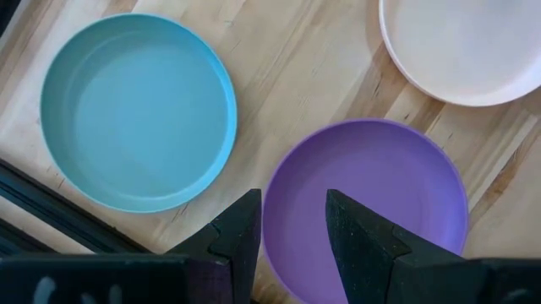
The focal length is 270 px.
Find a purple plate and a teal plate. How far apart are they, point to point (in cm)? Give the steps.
Purple plate: at (371, 198), depth ≈ 27.9 cm
Teal plate: at (139, 110), depth ≈ 27.1 cm
Difference across the image ≈ 25.1 cm
Depth difference = 27.9 - 27.1 = 0.8 cm
Straight-line distance = √(difference across the image² + depth difference²) = √(25.1² + 0.8²) = 25.1 cm
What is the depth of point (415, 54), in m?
0.267
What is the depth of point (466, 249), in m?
0.286
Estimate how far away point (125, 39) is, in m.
0.262
